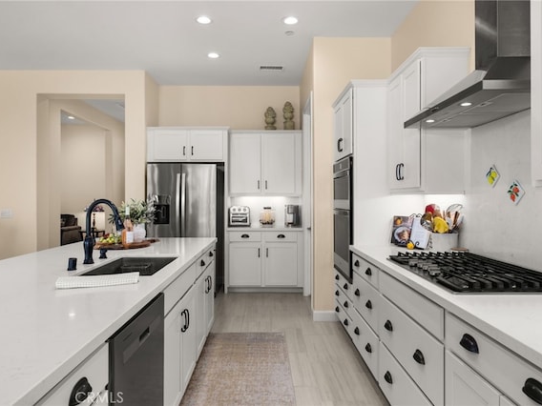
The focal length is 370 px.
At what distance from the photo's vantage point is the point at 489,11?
5.79 ft

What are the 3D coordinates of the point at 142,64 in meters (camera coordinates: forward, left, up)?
(4.65, 1.63, 1.76)

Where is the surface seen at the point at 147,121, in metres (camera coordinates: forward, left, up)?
(4.95, 1.67, 1.10)

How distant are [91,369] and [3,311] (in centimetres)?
41

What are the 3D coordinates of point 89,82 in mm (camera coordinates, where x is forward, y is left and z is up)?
(4856, 2407, 1598)

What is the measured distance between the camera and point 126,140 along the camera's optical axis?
4.88m

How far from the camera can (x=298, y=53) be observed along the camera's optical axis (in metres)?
4.31

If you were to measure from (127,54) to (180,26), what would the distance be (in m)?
1.07

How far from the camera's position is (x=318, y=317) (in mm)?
3821

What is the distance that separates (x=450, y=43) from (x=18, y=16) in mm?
3813

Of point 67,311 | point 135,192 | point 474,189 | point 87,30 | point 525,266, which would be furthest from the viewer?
point 135,192

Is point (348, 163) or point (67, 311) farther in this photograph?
point (348, 163)

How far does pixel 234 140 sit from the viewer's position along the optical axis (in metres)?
5.13

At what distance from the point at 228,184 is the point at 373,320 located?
3.15m

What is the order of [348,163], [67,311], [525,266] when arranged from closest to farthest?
[67,311]
[525,266]
[348,163]

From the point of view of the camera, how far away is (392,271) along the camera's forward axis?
2.02m

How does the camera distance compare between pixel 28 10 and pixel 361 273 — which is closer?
pixel 361 273

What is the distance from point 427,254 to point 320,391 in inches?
44.3

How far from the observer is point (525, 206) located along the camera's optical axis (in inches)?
75.2

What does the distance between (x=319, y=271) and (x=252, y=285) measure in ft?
4.72

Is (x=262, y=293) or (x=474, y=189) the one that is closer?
(x=474, y=189)

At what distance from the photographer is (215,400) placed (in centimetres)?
228

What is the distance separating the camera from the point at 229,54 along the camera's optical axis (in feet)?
14.3
